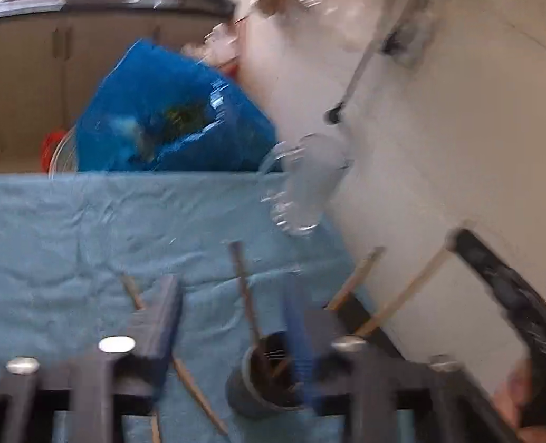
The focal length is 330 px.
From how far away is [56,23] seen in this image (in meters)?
0.861

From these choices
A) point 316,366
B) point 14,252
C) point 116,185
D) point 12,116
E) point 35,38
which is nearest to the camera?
point 316,366

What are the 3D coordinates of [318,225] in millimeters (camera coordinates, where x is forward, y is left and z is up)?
(566, -80, -7)

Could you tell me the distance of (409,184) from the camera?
55.4cm

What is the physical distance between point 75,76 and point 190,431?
4.453 feet

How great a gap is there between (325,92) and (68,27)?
3.352 feet

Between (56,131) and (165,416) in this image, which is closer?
(165,416)

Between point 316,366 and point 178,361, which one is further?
point 178,361

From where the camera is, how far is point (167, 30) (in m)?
1.097

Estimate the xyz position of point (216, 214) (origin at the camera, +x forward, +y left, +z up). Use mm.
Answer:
(505, 89, 11)

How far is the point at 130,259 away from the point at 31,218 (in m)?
0.168

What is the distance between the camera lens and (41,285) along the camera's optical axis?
0.325 metres

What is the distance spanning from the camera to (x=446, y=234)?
0.490m

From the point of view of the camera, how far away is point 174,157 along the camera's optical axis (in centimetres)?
55.9

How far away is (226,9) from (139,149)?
34.70 inches

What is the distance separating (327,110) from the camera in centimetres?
67.4

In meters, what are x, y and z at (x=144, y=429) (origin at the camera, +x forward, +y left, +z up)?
(0.274, 0.127, -0.225)

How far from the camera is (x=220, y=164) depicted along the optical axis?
0.619 m

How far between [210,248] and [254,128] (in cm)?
35.7

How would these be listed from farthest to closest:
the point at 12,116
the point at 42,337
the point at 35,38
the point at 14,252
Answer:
the point at 12,116 > the point at 35,38 > the point at 14,252 > the point at 42,337

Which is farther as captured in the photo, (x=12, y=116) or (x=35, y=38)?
(x=12, y=116)

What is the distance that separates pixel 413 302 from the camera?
55.8 centimetres

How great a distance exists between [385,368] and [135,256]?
0.395m
